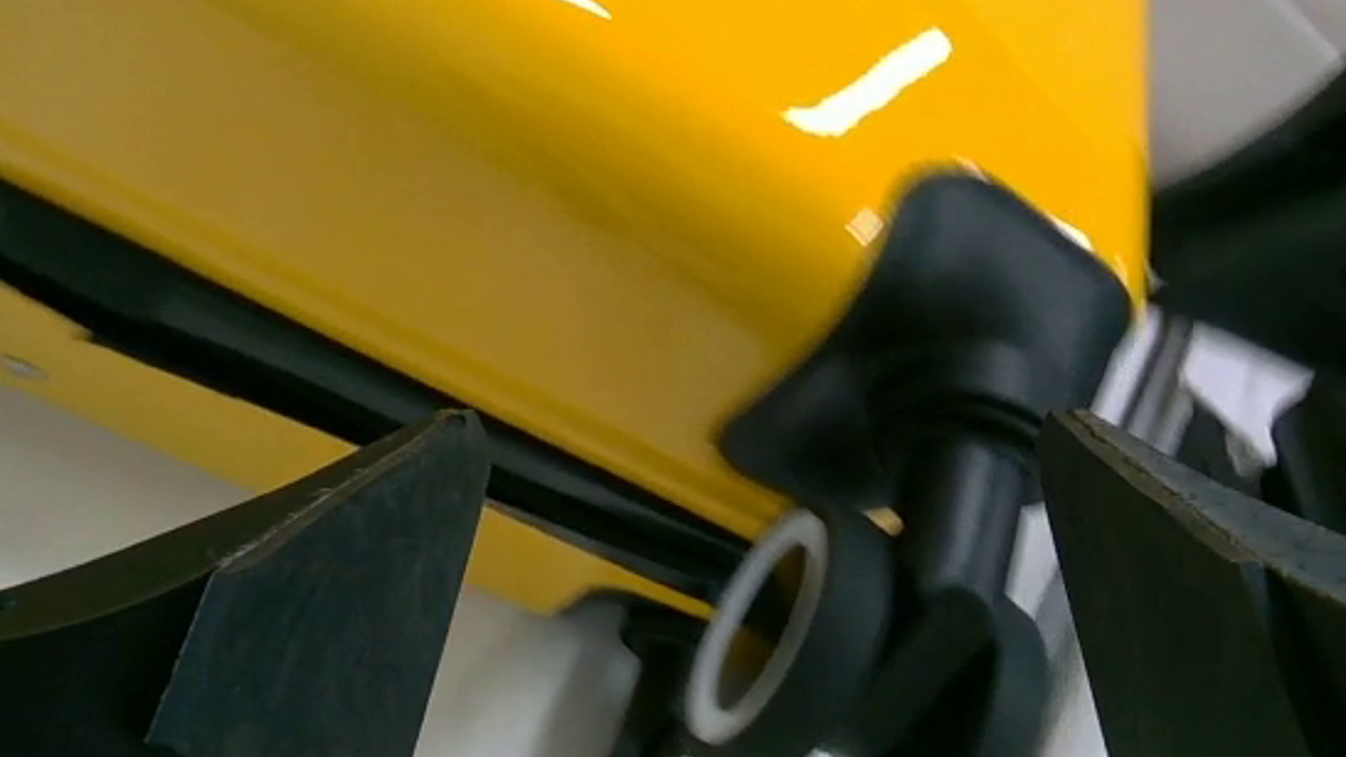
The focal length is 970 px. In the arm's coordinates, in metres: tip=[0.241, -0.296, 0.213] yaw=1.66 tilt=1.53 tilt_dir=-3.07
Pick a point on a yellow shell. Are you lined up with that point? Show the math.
Yellow shell: at (494, 87)
Going straight down, the gripper lands at: (451, 722)
Error right in the image ≈ -0.051 m (measured in the arm's xy plane; from this camera angle, the point appears right of the landing spot)
Error up in the image ≈ 0.052 m
Image right, in the arm's axes = (cos(yaw), sin(yaw)) = (cos(1.66), sin(1.66)) = (-0.089, 0.996)
Image up, in the arm's axes = (-sin(yaw), cos(yaw)) = (-0.996, -0.089)
Move = error right × image right + error up × image up = -0.051 × (-0.089, 0.996) + 0.052 × (-0.996, -0.089) = (-0.047, -0.055) m
Target = tip + move = (0.241, -0.296) + (-0.047, -0.055) = (0.194, -0.351) m
Length of the move = √((-0.047)² + (-0.055)²) = 0.072 m
Lined up (within 0.02 m)? 0.072 ≥ 0.02, so no
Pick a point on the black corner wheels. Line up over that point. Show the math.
Black corner wheels: at (839, 654)
Going straight down, the gripper lands at: (451, 722)
Error right in the image ≈ 0.029 m
Error up in the image ≈ -0.024 m (measured in the arm's xy plane; from this camera angle, the point appears above the landing spot)
Image right, in the arm's axes = (cos(yaw), sin(yaw)) = (cos(1.66), sin(1.66)) = (-0.089, 0.996)
Image up, in the arm's axes = (-sin(yaw), cos(yaw)) = (-0.996, -0.089)
Move = error right × image right + error up × image up = 0.029 × (-0.089, 0.996) + (-0.024) × (-0.996, -0.089) = (0.021, 0.031) m
Target = tip + move = (0.241, -0.296) + (0.021, 0.031) = (0.262, -0.265) m
Length of the move = √(0.021² + 0.031²) = 0.037 m
Already lined up (within 0.02 m)? 0.037 ≥ 0.02, so no
